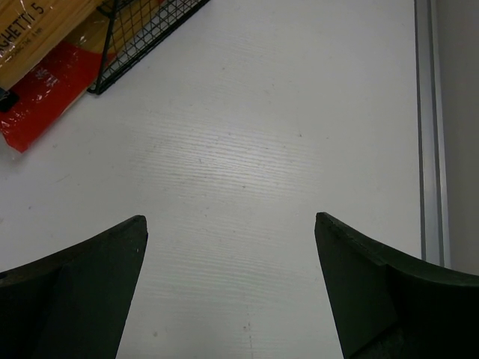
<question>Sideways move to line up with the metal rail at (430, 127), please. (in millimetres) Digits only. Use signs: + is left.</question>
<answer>-282</answer>
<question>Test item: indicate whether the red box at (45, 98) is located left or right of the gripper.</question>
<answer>left</answer>
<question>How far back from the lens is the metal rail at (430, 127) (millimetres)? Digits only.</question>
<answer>425</answer>
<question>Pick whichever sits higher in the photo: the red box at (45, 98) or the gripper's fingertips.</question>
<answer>the red box at (45, 98)</answer>
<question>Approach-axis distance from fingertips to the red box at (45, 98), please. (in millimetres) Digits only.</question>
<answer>151</answer>
